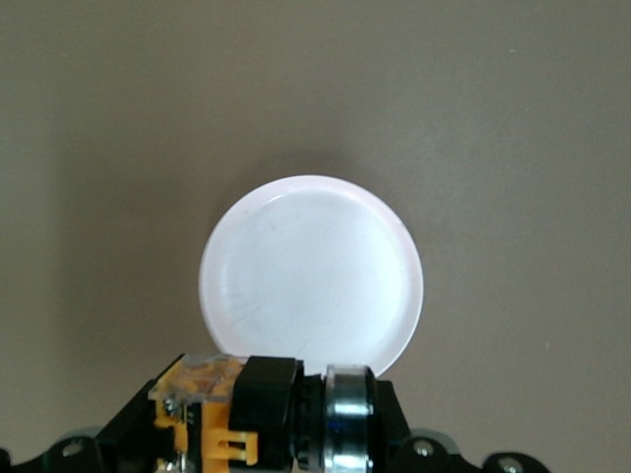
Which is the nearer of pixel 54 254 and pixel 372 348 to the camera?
pixel 372 348

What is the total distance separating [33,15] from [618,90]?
0.509 m

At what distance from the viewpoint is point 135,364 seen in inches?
16.35

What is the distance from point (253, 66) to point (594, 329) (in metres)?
0.359

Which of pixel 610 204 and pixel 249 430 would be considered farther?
pixel 610 204

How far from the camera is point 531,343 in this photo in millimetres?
380

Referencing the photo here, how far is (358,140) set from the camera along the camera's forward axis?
15.07 inches

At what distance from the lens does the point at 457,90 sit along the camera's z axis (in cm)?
37.2

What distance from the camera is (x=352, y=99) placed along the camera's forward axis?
0.381 meters

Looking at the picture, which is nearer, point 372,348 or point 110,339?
point 372,348

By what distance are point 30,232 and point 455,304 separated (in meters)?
0.394

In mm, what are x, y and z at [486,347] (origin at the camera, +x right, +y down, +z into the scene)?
(144, 94, 383)

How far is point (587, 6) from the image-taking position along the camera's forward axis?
35.9 cm

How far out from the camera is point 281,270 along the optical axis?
39.3 centimetres

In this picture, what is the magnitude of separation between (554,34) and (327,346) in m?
0.315

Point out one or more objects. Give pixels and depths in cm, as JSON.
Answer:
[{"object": "orange switch", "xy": [258, 421], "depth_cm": 12.5}, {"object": "pink plate", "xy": [312, 269], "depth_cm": 39.0}]

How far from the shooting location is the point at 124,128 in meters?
0.402

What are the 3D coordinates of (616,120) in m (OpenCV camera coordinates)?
(0.238, -0.092, 0.362)
